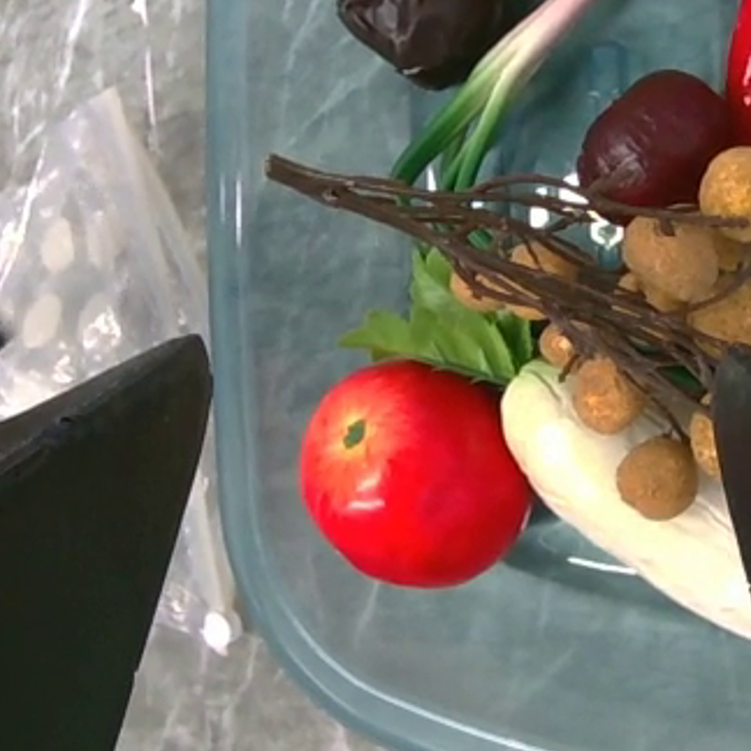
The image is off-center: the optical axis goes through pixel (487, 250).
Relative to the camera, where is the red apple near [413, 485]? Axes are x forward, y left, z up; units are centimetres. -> [29.0, 2.3, -7.5]
